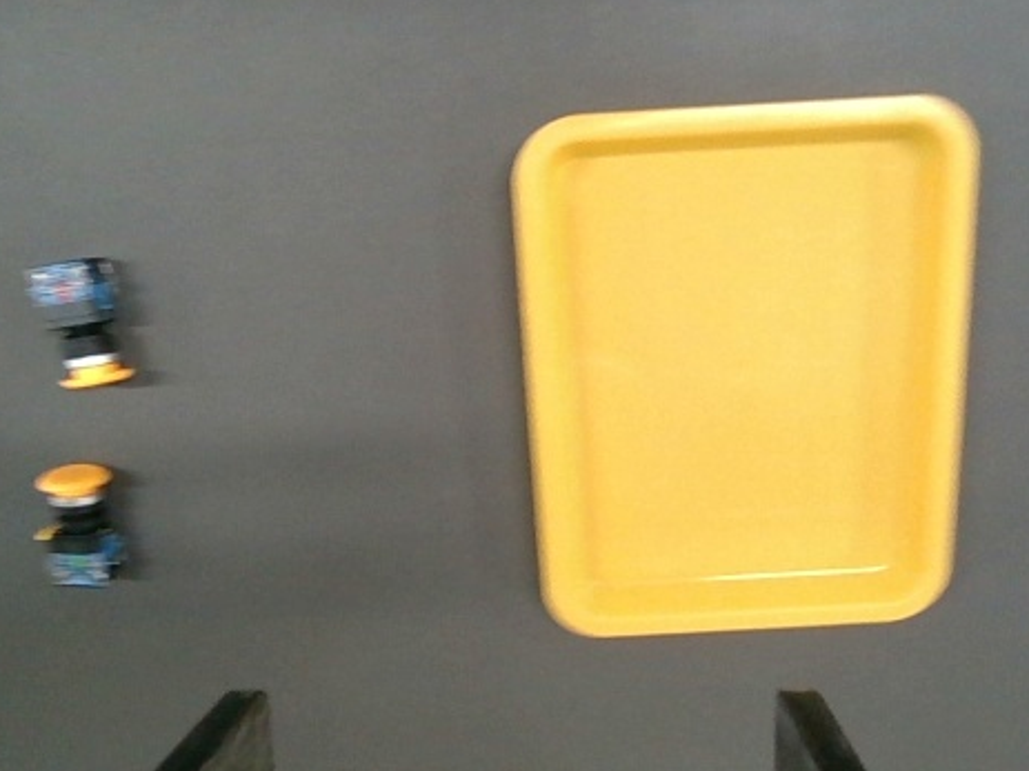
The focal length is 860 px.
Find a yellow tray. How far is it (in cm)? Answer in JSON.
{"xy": [745, 361], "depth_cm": 55.4}
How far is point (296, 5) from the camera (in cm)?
50.1
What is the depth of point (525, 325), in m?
0.524
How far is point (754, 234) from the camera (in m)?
0.531
